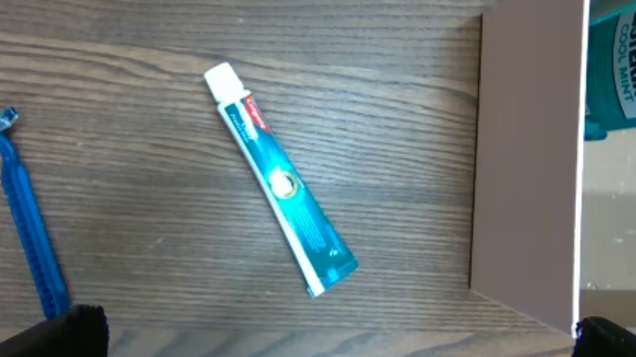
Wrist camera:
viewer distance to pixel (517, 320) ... 32.1 centimetres
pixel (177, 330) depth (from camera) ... 28.6 centimetres
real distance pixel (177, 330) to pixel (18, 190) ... 11.5 centimetres
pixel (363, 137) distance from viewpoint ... 30.5 centimetres
